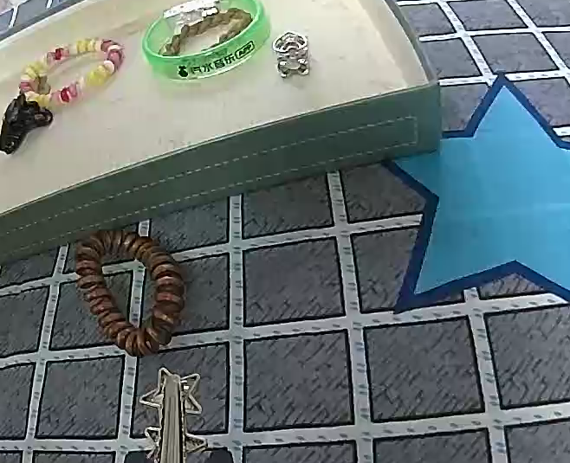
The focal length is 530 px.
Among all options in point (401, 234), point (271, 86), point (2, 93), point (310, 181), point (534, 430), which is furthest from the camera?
point (2, 93)

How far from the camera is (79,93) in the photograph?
30.7 centimetres

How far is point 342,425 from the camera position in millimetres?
162

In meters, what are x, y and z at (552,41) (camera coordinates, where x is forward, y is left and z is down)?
(0.251, -0.148, -0.108)

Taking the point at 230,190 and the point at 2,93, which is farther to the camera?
the point at 2,93

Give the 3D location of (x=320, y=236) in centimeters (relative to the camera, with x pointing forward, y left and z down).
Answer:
(20.8, -1.4, 0.2)

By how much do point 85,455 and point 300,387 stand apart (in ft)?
0.276

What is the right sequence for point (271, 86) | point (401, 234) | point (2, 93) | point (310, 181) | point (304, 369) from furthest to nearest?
point (2, 93) → point (271, 86) → point (310, 181) → point (401, 234) → point (304, 369)

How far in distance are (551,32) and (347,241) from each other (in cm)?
18.0

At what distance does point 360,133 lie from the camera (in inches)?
8.22

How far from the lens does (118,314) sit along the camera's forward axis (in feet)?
0.644

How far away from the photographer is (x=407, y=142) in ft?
0.707

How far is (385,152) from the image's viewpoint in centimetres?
21.9

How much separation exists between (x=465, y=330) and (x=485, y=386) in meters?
0.021

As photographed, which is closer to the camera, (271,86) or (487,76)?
(487,76)

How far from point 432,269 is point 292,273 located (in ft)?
0.173

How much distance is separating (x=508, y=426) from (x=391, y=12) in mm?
189

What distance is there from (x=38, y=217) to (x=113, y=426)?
0.100 m

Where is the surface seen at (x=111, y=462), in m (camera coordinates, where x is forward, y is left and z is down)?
(0.170, 0.061, 0.082)

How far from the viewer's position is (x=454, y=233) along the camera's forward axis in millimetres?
196

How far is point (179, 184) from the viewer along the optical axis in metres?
0.218

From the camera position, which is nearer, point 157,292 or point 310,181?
point 157,292

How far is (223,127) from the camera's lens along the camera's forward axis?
25.6cm
